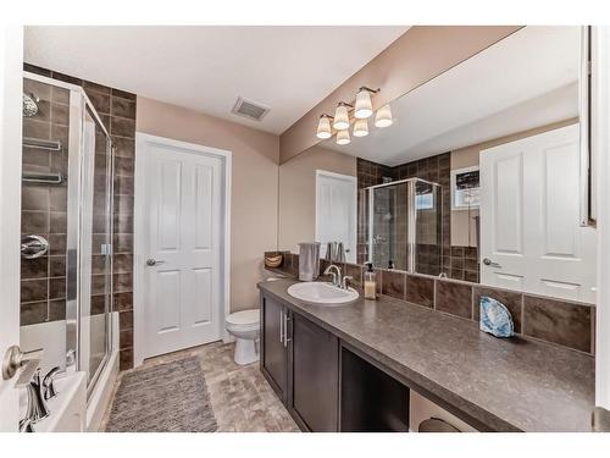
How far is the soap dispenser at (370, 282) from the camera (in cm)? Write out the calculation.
Endpoints: (369, 261), (370, 299)
Physical size: about 24.7 cm
Size in pixels = sqrt((370 - 369)^2 + (299 - 261)^2) = 38 px
Focal length: about 230 px
Depth = focal length * physical size / size in pixels = 230 * 24.7 / 38 = 149.5 cm
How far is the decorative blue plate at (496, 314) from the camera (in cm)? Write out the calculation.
Endpoints: (495, 299), (496, 337)
Physical size: about 15.9 cm
Size in pixels = sqrt((496 - 495)^2 + (337 - 299)^2) = 38 px
Depth = focal length * physical size / size in pixels = 230 * 15.9 / 38 = 96.2 cm
